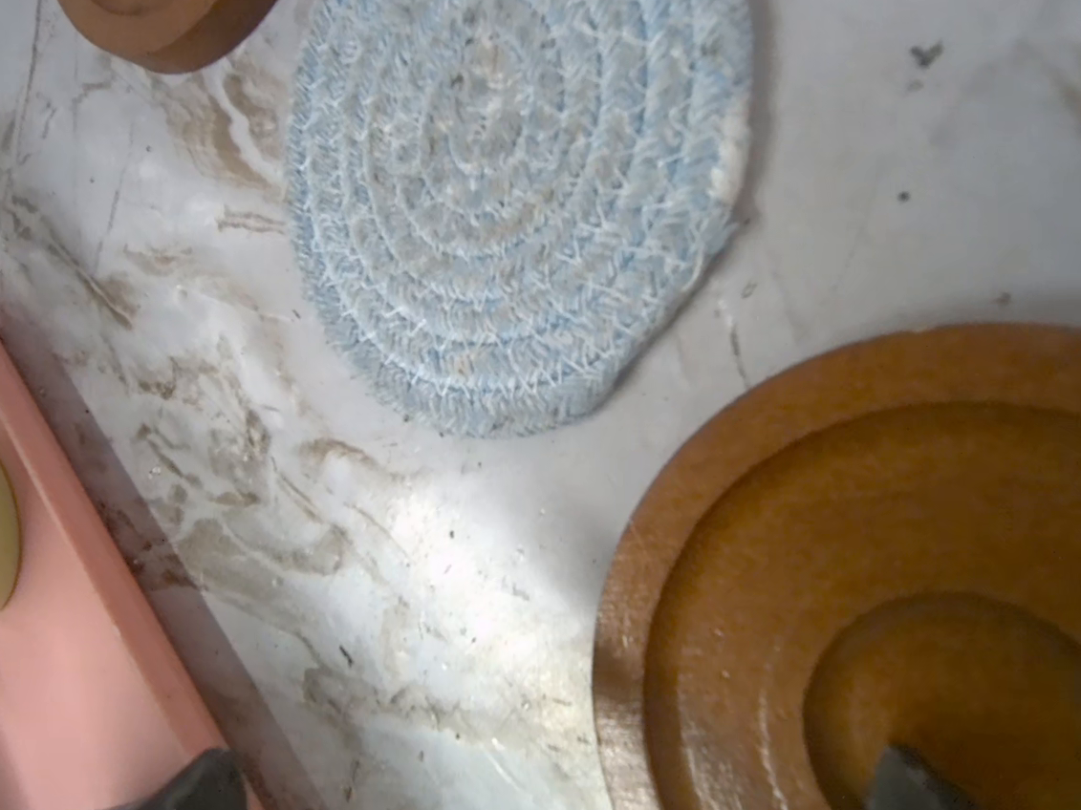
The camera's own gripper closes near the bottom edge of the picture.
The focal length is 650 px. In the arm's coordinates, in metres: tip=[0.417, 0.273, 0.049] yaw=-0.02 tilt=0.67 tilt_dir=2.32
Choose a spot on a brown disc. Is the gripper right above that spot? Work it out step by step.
Brown disc: at (1038, 552)
Going straight down, the gripper lands at: (600, 727)
Gap right in the image ≈ 0.060 m
Gap up in the image ≈ 0.033 m
Image right, in the arm's axes = (cos(yaw), sin(yaw)) = (cos(-0.02), sin(-0.02)) = (1.000, -0.020)
Image up, in the arm's axes = (-sin(yaw), cos(yaw)) = (0.020, 1.000)
Move = gap right * image right + gap up * image up = 0.060 * (1.000, -0.020) + 0.033 * (0.020, 1.000) = (0.061, 0.032) m
Target = tip + move = (0.417, 0.273) + (0.061, 0.032) = (0.478, 0.305) m
Length of the move = sqrt(0.061^2 + 0.032^2) = 0.069 m
Lined up (within 0.02 m)? 0.069 >= 0.02, so no
